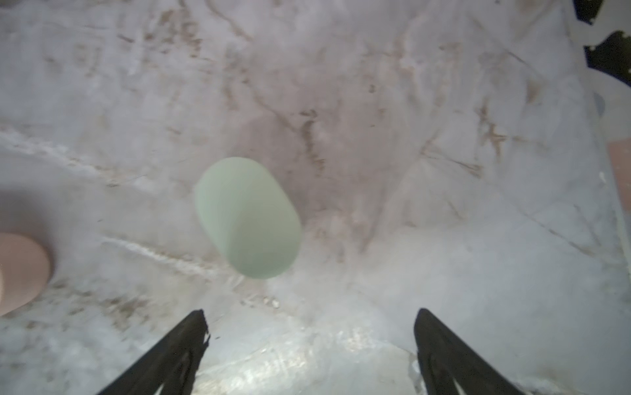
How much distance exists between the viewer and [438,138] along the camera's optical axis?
13.1 cm

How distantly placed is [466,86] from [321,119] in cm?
8.9

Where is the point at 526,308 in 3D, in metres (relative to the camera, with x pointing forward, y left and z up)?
(0.136, -0.134, -0.065)

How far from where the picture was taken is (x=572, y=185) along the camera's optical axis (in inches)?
5.28

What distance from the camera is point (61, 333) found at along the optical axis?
0.13 m

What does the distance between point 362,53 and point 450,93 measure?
0.185 ft

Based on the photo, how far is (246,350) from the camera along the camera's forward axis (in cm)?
13.3

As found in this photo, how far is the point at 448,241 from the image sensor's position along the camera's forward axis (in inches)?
5.26

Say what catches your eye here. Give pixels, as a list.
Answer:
- pink case (20,270)
- mint case (247,217)

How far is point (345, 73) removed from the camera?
0.13 meters

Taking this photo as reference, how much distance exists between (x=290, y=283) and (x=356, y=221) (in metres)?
0.05

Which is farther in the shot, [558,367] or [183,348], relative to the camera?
[558,367]

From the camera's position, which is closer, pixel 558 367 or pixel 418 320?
pixel 418 320

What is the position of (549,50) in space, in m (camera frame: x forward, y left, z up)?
(0.131, -0.142, 0.081)

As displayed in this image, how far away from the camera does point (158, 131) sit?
127mm

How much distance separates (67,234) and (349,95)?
0.18 metres

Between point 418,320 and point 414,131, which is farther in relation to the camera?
point 414,131

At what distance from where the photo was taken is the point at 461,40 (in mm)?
129
